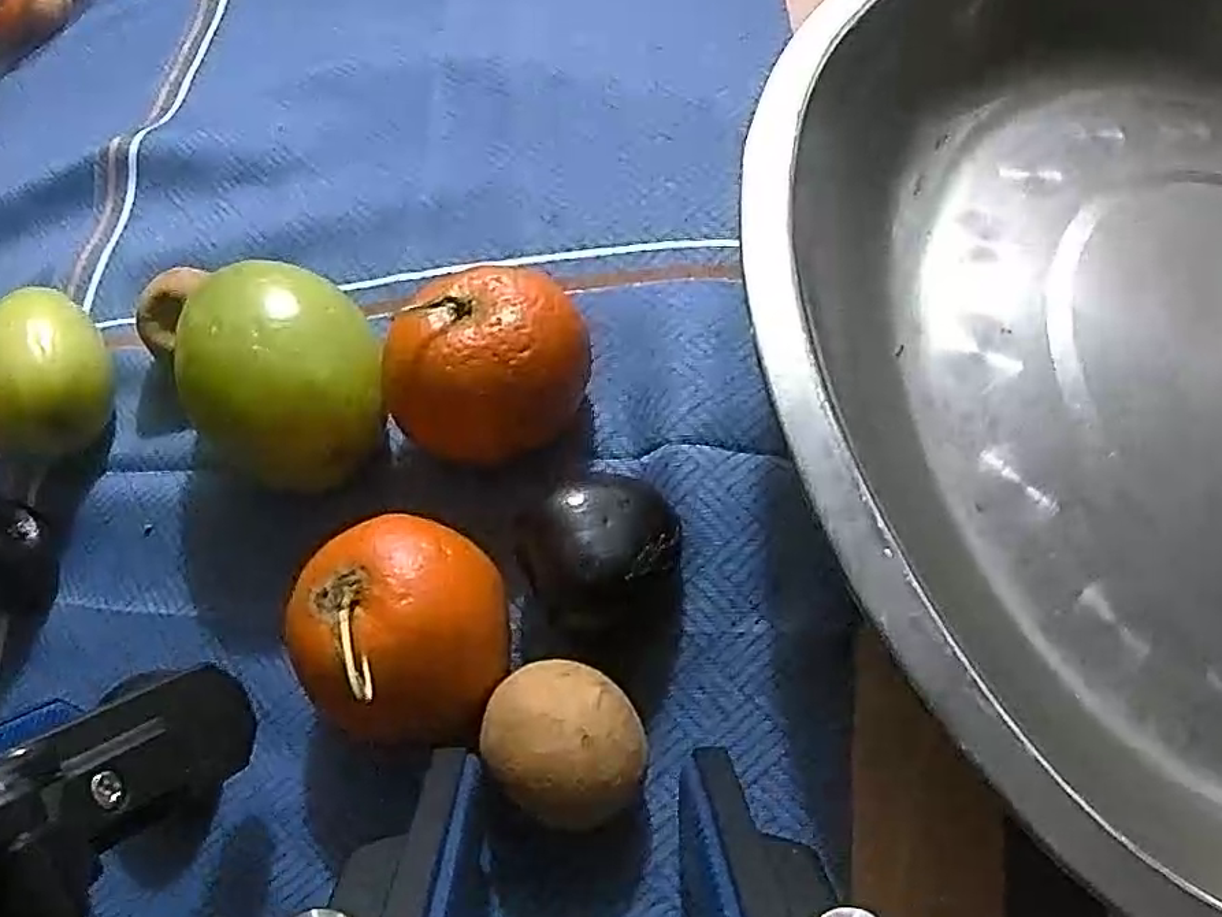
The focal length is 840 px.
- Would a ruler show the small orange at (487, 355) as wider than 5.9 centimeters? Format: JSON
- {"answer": false}
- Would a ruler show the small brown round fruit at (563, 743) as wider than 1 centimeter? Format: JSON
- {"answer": true}
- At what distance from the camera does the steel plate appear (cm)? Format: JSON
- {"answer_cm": 12.7}
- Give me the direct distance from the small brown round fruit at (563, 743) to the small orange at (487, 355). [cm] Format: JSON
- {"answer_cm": 6.1}
